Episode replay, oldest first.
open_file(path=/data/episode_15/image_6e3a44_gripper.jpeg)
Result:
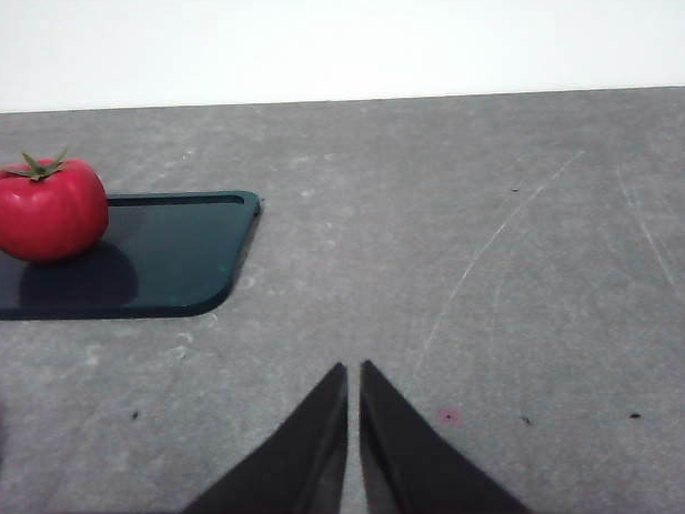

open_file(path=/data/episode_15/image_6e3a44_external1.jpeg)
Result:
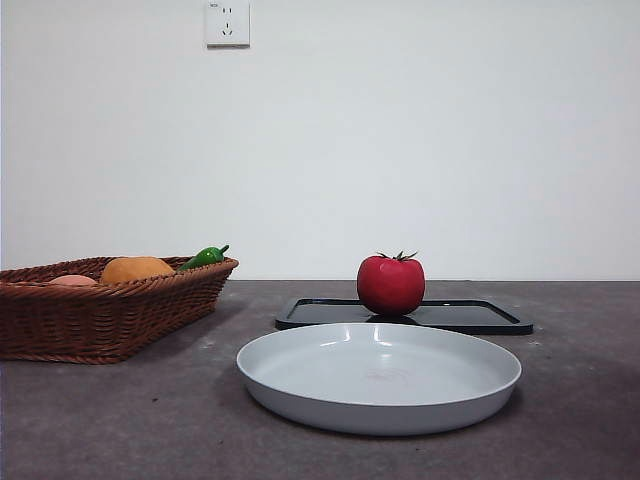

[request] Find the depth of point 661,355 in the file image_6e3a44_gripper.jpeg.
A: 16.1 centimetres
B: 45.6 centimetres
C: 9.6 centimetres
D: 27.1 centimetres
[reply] D: 27.1 centimetres
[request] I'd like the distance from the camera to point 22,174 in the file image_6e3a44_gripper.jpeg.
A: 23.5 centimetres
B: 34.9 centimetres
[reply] B: 34.9 centimetres
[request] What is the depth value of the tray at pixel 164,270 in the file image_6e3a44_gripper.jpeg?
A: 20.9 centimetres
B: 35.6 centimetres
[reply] B: 35.6 centimetres
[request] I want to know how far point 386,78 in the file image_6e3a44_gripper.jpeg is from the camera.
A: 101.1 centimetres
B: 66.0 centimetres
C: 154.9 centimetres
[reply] B: 66.0 centimetres
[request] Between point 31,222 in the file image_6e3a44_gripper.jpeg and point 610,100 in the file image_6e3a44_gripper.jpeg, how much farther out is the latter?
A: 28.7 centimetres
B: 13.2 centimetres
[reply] A: 28.7 centimetres
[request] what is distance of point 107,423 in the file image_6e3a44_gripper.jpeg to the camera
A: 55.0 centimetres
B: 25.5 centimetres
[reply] B: 25.5 centimetres
